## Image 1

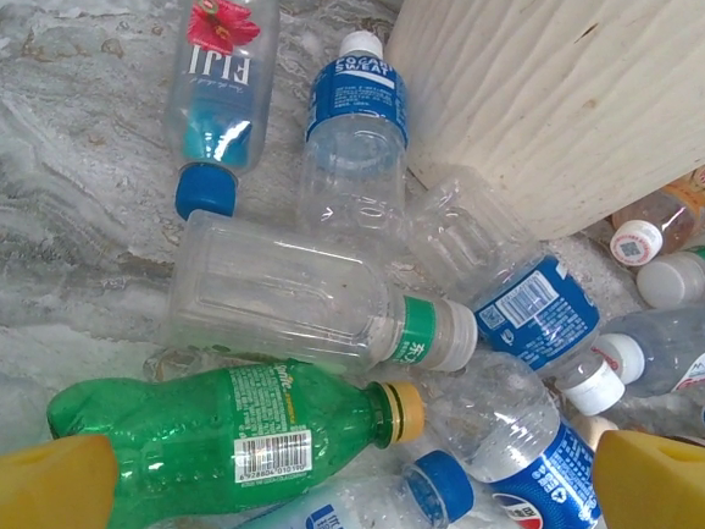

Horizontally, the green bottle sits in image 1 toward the left.
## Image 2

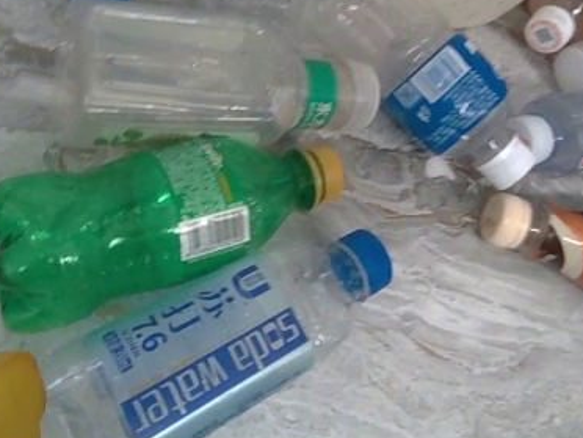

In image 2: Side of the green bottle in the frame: left.
